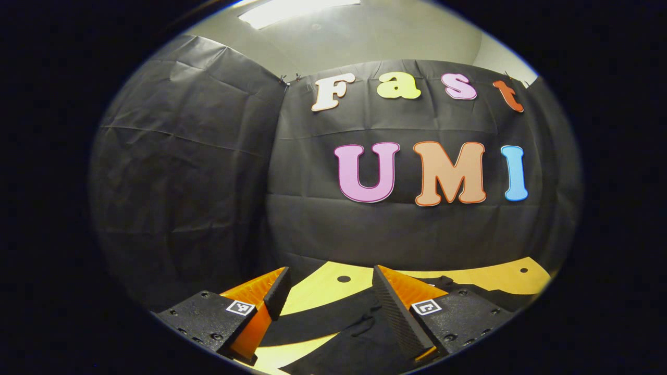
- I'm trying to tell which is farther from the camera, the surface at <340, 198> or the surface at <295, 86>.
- the surface at <295, 86>
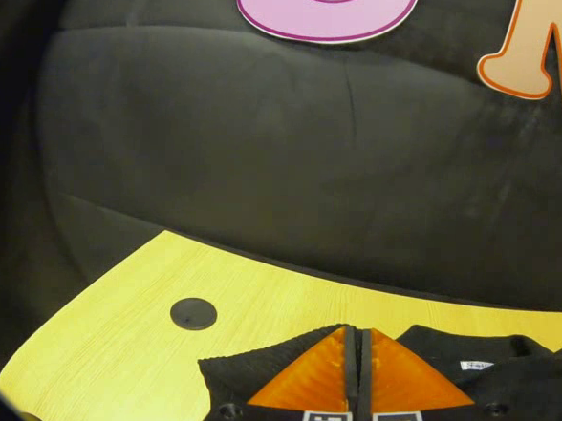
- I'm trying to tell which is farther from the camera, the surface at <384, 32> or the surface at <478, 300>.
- the surface at <478, 300>
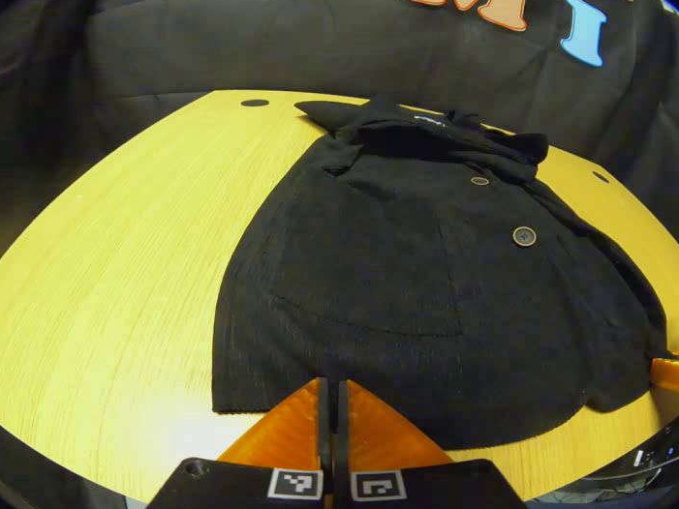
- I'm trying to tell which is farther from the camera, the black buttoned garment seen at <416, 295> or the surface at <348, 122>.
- the surface at <348, 122>
